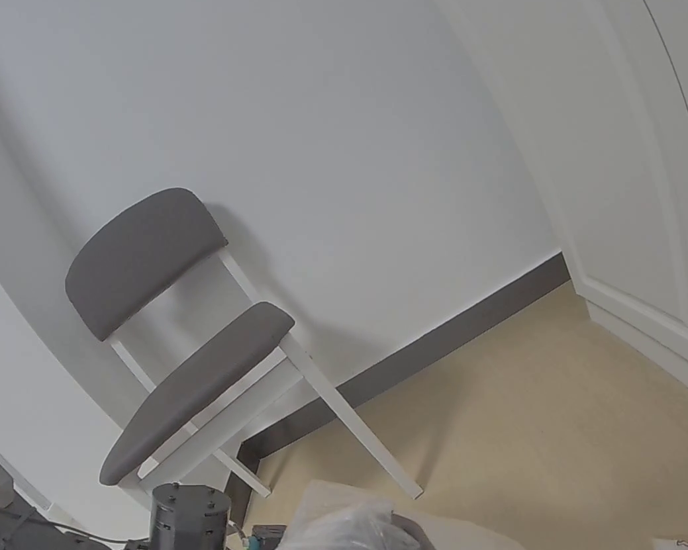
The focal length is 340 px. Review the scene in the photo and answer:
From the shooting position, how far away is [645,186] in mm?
334

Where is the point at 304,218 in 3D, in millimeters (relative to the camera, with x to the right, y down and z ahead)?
(-97, -140, 860)

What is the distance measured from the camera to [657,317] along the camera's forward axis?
412mm

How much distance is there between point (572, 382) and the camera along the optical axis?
0.577 metres

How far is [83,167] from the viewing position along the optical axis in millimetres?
817

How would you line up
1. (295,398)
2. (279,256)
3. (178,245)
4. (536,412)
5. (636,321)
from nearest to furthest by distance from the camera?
(636,321) → (536,412) → (178,245) → (279,256) → (295,398)

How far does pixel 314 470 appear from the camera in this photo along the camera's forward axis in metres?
0.830

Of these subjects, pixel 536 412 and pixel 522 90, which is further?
pixel 536 412

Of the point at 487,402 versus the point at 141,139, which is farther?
the point at 141,139

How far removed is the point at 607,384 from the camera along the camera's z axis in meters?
0.515

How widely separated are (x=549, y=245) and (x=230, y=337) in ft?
2.772

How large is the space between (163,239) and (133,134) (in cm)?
31.7

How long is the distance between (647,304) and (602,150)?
0.261m

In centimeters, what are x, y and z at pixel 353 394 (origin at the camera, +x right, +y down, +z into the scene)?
(2.7, 35.0, 96.8)

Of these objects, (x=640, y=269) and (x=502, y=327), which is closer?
(x=640, y=269)

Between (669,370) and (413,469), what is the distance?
0.546m

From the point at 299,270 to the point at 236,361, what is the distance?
0.455 metres

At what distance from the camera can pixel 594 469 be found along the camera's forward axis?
0.395 metres

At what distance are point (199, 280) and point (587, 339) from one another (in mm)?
973

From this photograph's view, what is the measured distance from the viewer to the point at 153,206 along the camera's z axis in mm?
753

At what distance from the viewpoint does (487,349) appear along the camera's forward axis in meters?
0.854

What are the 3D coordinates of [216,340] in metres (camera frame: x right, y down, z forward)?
(-0.259, 0.125, 0.668)

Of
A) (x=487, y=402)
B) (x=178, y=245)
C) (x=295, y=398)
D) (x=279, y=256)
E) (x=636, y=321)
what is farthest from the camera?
(x=295, y=398)
